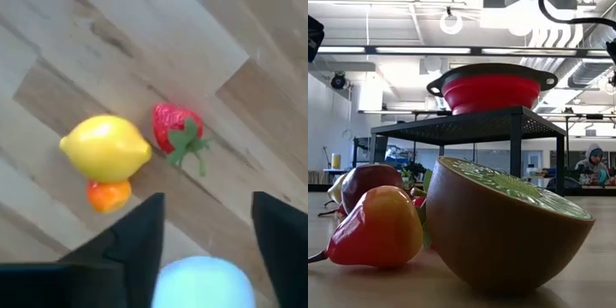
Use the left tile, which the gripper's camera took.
How far should the hand move laterally to line up with the strawberry at (177, 128), in meters?
0.017 m to the left
How far should the hand move laterally to line up with the lemon at (106, 147)?
A) 0.060 m to the right
B) 0.060 m to the left
B)
Which vertical adjustment, up or down in the camera picture, aims the jaws straight at the strawberry at (177, 128)?
A) up
B) down
A)
0.04 m forward along the gripper axis — would that still leave it short of the lemon at (106, 147)?
A) No
B) Yes
B)
Along the tool's pointing axis, how far past the tip is the strawberry at (177, 128)?
A) 0.100 m
B) 0.155 m
C) 0.064 m
C)
